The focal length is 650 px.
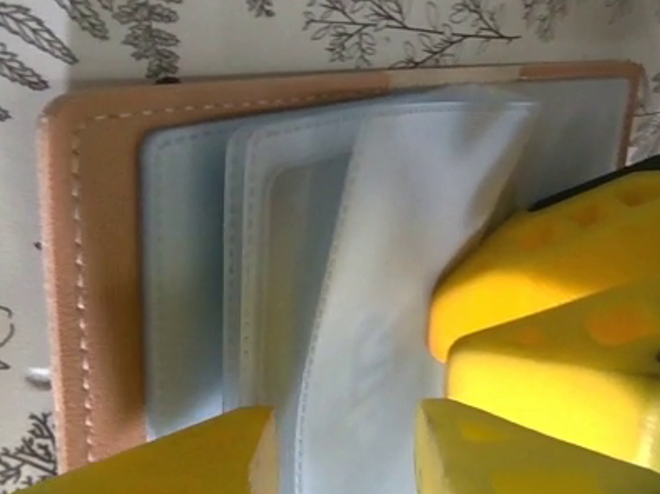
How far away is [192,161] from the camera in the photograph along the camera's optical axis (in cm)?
9.0

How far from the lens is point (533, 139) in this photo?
0.149m

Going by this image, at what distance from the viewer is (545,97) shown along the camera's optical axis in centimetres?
14.7

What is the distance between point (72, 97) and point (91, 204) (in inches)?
0.53

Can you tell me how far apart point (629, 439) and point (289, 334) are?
0.175ft

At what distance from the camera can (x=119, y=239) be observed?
0.087 meters

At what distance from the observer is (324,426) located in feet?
0.412

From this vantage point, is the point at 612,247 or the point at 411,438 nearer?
the point at 612,247

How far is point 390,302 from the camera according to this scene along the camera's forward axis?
0.128 m

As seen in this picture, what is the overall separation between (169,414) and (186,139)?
4.2cm

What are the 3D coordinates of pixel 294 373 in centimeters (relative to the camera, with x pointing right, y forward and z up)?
(-0.6, 11.5, -2.2)

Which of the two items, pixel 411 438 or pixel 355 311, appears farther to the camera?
pixel 411 438

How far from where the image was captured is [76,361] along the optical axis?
88 millimetres

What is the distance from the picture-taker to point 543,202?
6.03 inches

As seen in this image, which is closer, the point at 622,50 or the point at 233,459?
the point at 233,459

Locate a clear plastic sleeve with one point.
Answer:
[413, 212]

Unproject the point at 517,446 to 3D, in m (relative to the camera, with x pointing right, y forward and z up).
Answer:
(0.022, 0.076, -0.023)

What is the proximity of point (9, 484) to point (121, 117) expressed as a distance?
0.172 feet

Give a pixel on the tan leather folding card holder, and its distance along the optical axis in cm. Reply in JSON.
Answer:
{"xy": [97, 279], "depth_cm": 8.6}
